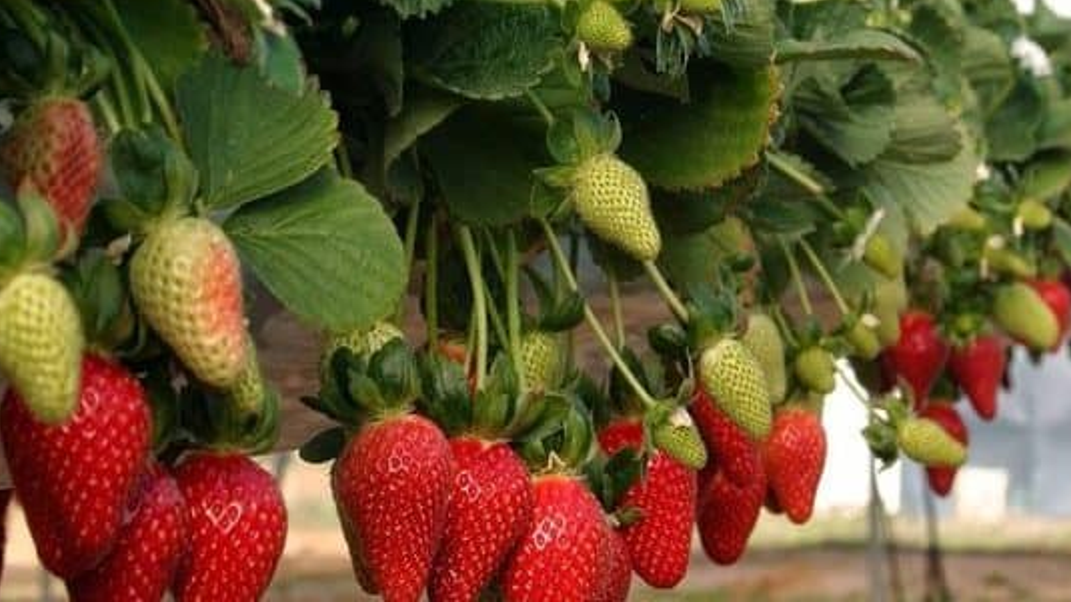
Where along the depth axis is the point at <335, 197>, counting from the camera? Report lengths in centimeters. Round it. -> 85
Where along the depth axis is the dark red strawberry near <79, 467>, counting from the camera? Report lengths in centimeters. Round it. -> 77
Where along the depth axis is the unripe green strawberry near <195, 299>, counting from the camera? Report lengths in centimeters. Round it. -> 77
Where along the depth axis is the point at <379, 451>, counting from the camera? Report lengths in centimeters. Round it. -> 91
Where along the depth axis is the point at <513, 193>, counting from the camera? Report lengths in centimeters. Round it. -> 101
